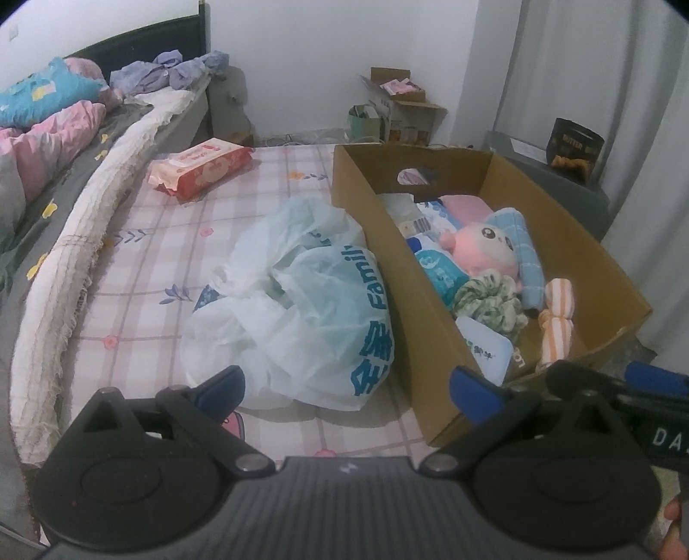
<question>does the point at x=382, y=269 sit further than 0.1 m away from the lens</question>
<answer>yes</answer>
<question>Distance of the point at x=308, y=357 from the lens, in m? Digits only.</question>
<answer>0.222</answer>
<question>The point at x=529, y=258 — depth, in m? Digits only.</question>
<answer>0.372</answer>
